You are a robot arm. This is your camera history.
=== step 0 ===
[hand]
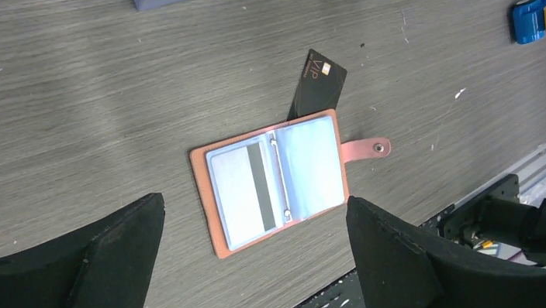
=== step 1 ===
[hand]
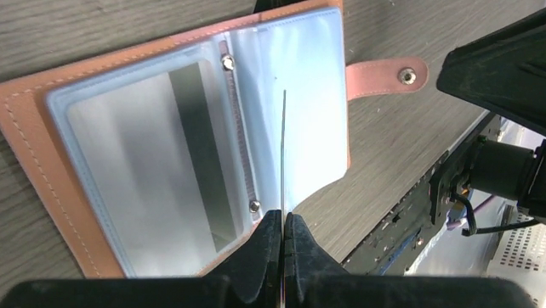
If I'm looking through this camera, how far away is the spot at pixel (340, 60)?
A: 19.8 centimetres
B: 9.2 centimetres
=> A: 19.8 centimetres
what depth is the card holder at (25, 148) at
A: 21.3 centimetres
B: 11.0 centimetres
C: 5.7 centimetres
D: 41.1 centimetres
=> B: 11.0 centimetres
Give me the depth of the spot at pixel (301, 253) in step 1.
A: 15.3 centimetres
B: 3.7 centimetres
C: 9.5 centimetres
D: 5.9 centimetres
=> C: 9.5 centimetres
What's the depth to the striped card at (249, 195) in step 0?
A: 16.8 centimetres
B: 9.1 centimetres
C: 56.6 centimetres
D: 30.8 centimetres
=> D: 30.8 centimetres
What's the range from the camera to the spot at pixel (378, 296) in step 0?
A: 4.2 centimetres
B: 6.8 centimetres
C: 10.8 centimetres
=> C: 10.8 centimetres
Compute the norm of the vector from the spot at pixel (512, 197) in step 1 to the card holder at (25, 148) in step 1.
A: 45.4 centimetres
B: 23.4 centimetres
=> A: 45.4 centimetres
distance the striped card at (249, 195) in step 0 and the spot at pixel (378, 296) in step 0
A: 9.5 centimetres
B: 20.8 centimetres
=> B: 20.8 centimetres
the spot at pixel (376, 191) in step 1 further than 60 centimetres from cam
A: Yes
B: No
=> B: No
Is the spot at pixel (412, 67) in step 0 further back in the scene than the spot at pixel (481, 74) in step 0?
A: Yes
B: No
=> B: No
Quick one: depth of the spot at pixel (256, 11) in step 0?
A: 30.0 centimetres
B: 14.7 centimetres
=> A: 30.0 centimetres
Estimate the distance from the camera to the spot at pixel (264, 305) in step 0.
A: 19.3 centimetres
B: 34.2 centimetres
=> B: 34.2 centimetres
